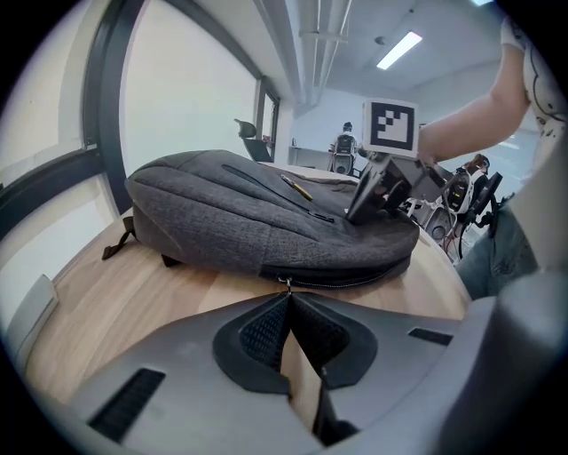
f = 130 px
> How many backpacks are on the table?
There is one backpack on the table.
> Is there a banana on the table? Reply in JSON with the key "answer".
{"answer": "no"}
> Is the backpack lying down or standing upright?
Lying down
> Say which is nearer to the lens: the side zipper located at 355,281 or point 272,124. Reply in plain English.
The side zipper located at 355,281 is in front.
